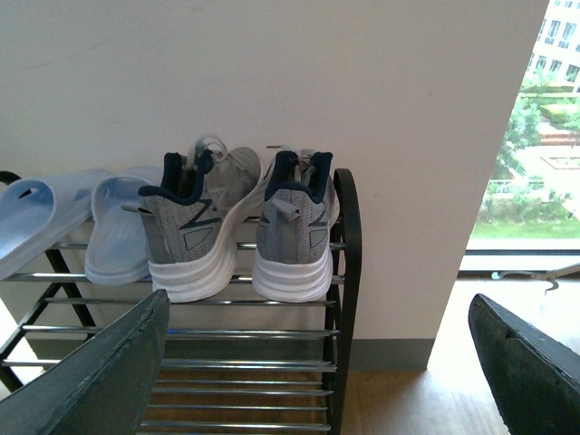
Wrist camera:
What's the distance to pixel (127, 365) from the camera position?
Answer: 3.0 inches
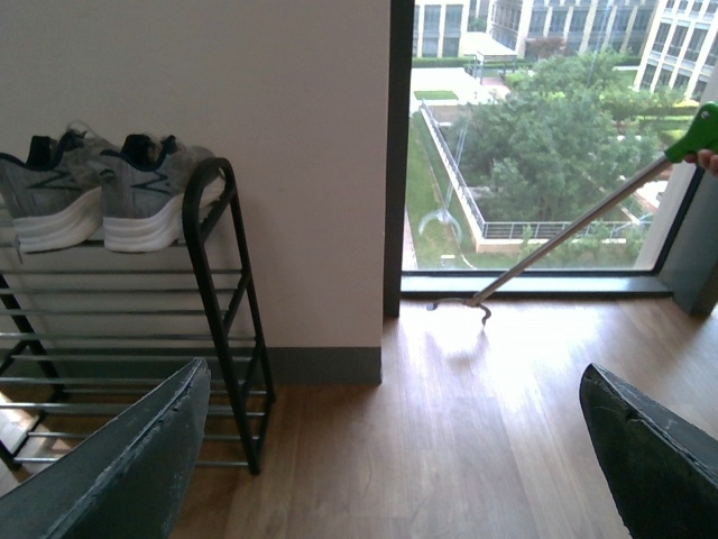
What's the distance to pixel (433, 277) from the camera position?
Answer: 50.7 inches
